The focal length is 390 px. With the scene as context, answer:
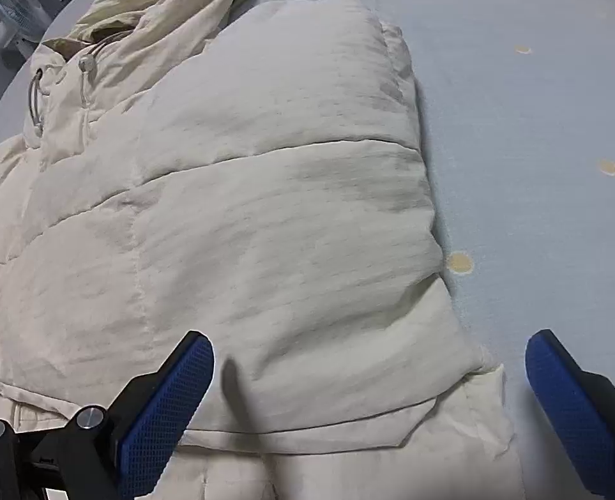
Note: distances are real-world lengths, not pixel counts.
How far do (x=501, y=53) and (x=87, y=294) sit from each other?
29.3 centimetres

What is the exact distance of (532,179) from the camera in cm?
17.9

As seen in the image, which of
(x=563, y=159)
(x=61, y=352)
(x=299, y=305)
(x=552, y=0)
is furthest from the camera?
(x=552, y=0)

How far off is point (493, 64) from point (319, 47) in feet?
0.451

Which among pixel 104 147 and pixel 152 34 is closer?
pixel 104 147

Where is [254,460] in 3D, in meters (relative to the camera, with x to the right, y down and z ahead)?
(-0.025, 0.086, 0.144)

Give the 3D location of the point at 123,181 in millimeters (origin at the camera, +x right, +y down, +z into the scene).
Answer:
(-87, -30, 167)

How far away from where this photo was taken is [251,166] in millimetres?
147

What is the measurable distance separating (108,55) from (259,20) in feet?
0.483

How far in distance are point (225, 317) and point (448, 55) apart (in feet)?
0.756

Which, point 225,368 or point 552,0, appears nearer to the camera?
point 225,368

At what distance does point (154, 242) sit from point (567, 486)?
7.50 inches

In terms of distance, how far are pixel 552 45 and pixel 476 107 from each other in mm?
100

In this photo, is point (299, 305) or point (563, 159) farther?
point (563, 159)

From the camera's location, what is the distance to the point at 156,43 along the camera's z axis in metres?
0.280

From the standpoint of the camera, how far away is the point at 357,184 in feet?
0.470

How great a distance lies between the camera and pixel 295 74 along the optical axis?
0.532ft

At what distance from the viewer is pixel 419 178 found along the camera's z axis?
0.156m

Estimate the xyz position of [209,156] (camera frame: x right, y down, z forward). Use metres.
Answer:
(-0.041, -0.037, 0.155)

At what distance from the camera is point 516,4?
9.95 inches

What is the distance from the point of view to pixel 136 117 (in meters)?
0.191

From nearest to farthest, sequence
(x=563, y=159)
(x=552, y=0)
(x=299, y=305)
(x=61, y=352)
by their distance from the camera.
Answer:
(x=299, y=305)
(x=61, y=352)
(x=563, y=159)
(x=552, y=0)

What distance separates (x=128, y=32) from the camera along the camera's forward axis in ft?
0.926
